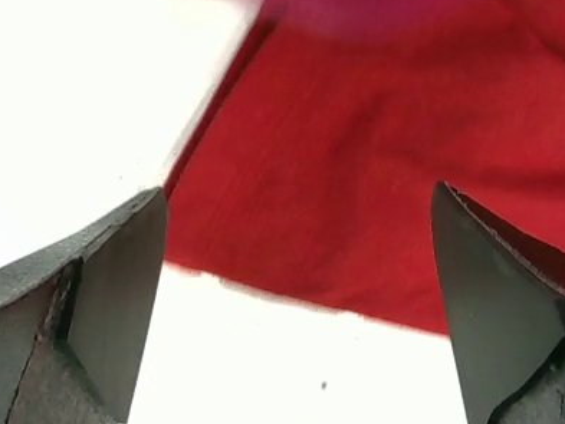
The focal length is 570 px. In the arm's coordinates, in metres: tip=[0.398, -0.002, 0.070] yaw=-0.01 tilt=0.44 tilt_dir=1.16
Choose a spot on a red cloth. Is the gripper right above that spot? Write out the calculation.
Red cloth: pixel (410, 171)
Going straight down, the gripper lands at: (269, 113)
Error right in the picture ≈ 0.054 m
Error up in the picture ≈ -0.031 m
Picture right, in the arm's axes = (cos(yaw), sin(yaw)) = (cos(-0.01), sin(-0.01)) = (1.000, -0.010)
Picture up, in the arm's axes = (-sin(yaw), cos(yaw)) = (0.010, 1.000)
Move = error right × picture right + error up × picture up = 0.054 × (1.000, -0.010) + (-0.031) × (0.010, 1.000) = (0.054, -0.032) m
Target = tip + move = (0.398, -0.002) + (0.054, -0.032) = (0.452, -0.034) m
Distance to move = √(0.054² + (-0.032)²) = 0.063 m
Lined up (within 0.02 m)? 0.063 ≥ 0.02, so no
